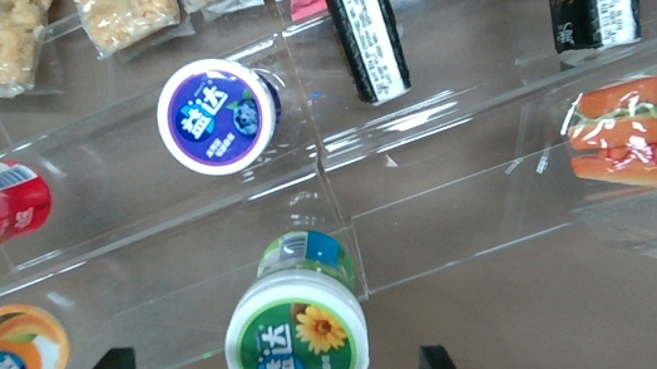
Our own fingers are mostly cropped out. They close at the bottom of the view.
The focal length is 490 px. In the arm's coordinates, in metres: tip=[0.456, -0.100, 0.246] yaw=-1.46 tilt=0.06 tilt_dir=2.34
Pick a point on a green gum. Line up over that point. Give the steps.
Green gum: pixel (297, 342)
Going straight down, the gripper lands at: (289, 317)
Error right in the image ≈ 0.003 m
Error up in the image ≈ -0.009 m
Image right, in the arm's axes = (cos(yaw), sin(yaw)) = (cos(-1.46), sin(-1.46)) = (0.111, -0.994)
Image up, in the arm's axes = (-sin(yaw), cos(yaw)) = (0.994, 0.111)
Move = error right × image right + error up × image up = 0.003 × (0.111, -0.994) + (-0.009) × (0.994, 0.111) = (-0.009, -0.004) m
Target = tip + move = (0.456, -0.100) + (-0.009, -0.004) = (0.447, -0.104) m
Distance to move = √((-0.009)² + (-0.004)²) = 0.010 m
Lined up before moving (within 0.02 m)? 0.010 < 0.02, so yes
